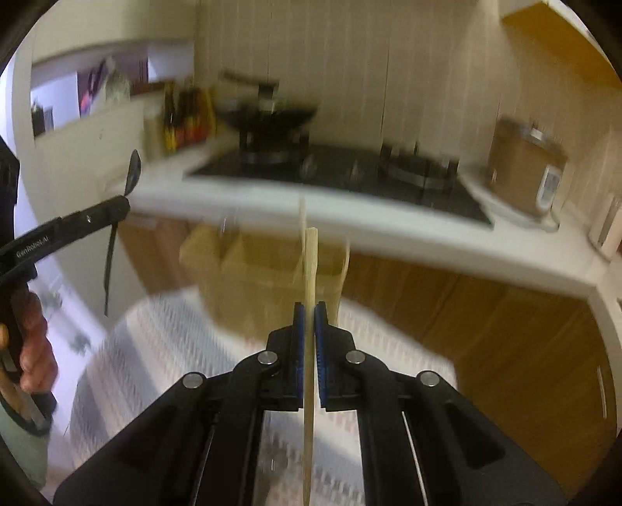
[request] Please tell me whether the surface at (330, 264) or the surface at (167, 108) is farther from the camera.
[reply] the surface at (167, 108)
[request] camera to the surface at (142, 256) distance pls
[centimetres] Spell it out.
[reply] sixty-six centimetres
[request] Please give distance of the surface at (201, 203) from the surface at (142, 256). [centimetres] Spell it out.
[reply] forty-three centimetres
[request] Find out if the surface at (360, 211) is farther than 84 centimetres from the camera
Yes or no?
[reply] no
